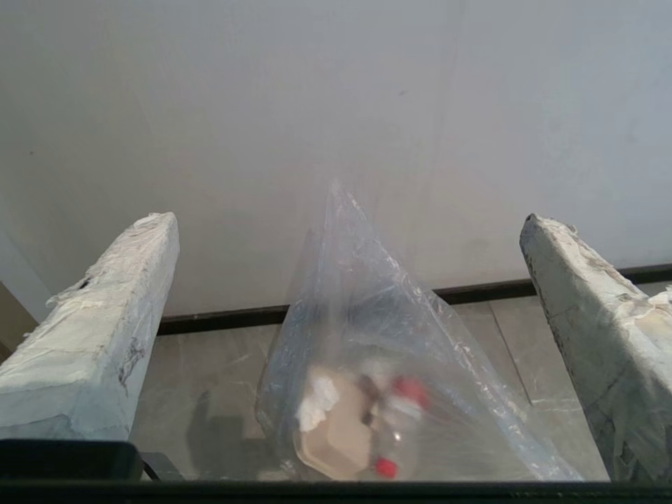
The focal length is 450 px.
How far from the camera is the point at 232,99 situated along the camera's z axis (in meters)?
0.54

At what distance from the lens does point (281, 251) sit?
29.94 inches

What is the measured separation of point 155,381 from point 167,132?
1.580 feet

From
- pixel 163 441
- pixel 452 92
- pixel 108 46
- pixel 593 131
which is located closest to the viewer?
pixel 108 46

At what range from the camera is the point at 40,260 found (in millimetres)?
704

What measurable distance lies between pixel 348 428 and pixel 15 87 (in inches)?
24.05

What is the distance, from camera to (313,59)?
0.51m

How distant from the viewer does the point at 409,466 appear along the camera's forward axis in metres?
0.69

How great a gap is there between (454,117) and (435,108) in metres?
0.03

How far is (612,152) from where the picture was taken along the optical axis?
0.69 m

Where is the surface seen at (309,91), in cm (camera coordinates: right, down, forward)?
(-3.3, -19.4, 54.4)

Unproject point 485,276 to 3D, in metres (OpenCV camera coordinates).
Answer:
(0.288, 0.047, 0.888)

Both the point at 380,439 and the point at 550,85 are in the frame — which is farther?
the point at 380,439

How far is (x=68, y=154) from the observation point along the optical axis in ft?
1.85

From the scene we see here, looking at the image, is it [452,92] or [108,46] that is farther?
[452,92]

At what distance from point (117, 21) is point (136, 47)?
0.03 meters

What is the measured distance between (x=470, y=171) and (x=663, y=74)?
10.23 inches

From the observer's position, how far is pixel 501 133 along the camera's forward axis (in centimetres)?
62.9

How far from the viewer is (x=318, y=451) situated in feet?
2.06

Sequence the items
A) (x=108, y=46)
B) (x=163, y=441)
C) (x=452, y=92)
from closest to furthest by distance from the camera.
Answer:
(x=108, y=46)
(x=452, y=92)
(x=163, y=441)

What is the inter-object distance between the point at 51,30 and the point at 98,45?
45mm

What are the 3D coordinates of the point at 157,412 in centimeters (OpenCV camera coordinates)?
(-31.5, 28.3, 77.9)

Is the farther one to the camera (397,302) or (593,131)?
(593,131)
